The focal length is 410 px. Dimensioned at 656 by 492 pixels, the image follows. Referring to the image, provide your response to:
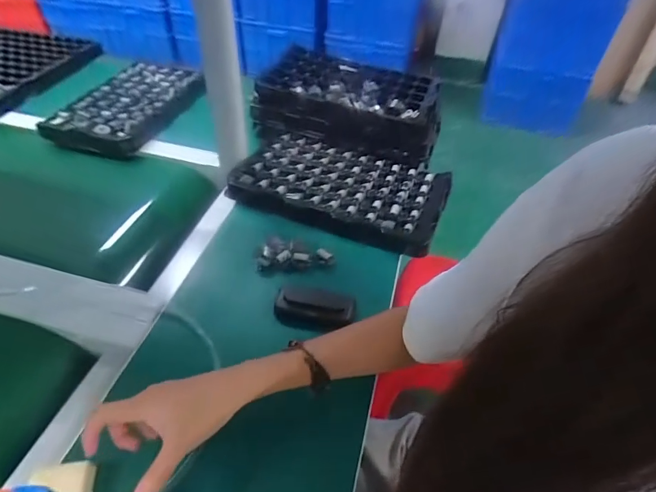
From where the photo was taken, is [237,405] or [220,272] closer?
[237,405]

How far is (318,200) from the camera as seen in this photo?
690 millimetres

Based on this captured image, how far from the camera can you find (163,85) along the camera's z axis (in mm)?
953

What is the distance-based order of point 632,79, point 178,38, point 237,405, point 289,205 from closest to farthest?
point 237,405 → point 289,205 → point 632,79 → point 178,38

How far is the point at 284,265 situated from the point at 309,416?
219 mm

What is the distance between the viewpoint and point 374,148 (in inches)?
30.98

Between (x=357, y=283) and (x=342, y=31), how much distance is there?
1.647 meters

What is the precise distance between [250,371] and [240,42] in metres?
2.511

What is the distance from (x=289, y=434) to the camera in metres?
0.463

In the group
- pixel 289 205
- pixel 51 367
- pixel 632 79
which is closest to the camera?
pixel 51 367

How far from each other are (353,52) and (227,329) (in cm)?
191.5

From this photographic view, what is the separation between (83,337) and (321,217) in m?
0.371

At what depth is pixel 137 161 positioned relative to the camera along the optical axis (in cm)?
80.8

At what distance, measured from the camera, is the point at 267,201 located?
69.0cm

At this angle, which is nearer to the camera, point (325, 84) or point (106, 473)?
point (106, 473)

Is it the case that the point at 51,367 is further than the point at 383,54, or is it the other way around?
the point at 383,54

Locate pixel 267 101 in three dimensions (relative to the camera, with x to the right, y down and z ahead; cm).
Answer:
(-11.9, -28.3, 80.1)

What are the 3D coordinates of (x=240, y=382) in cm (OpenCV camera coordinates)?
(-8.4, 13.1, 39.3)

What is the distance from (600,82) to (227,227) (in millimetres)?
2021

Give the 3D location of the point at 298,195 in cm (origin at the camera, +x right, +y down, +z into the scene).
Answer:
(-5.0, -8.5, 69.3)

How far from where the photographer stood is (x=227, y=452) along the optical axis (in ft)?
1.441

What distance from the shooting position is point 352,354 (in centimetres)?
42.1

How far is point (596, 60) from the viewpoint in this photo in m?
1.879
